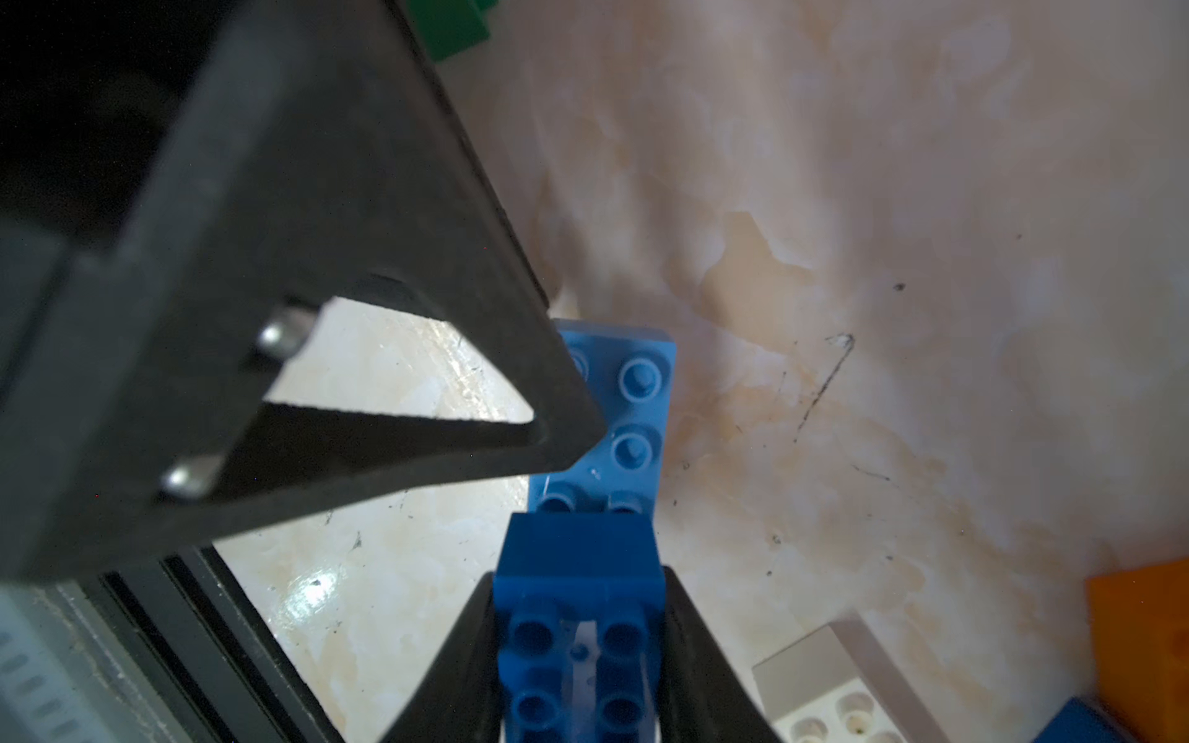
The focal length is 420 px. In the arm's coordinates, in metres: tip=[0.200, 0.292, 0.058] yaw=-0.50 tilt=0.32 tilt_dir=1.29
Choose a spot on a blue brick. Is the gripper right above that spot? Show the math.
Blue brick: at (625, 360)
Spot straight below the gripper: (584, 598)
Error right in the picture ≈ 0.008 m
Error up in the picture ≈ 0.051 m
Picture right, in the arm's axes = (cos(yaw), sin(yaw)) = (cos(-0.50), sin(-0.50)) = (0.878, -0.479)
Picture up, in the arm's axes = (-sin(yaw), cos(yaw)) = (0.479, 0.878)
Move = error right * picture right + error up * picture up = 0.008 * (0.878, -0.479) + 0.051 * (0.479, 0.878) = (0.031, 0.041) m
New position = tip + move = (0.200, 0.292) + (0.031, 0.041) = (0.231, 0.333) m
Length of the move = sqrt(0.031^2 + 0.041^2) = 0.051 m
Lined up (within 0.02 m)? 0.051 >= 0.02, so no
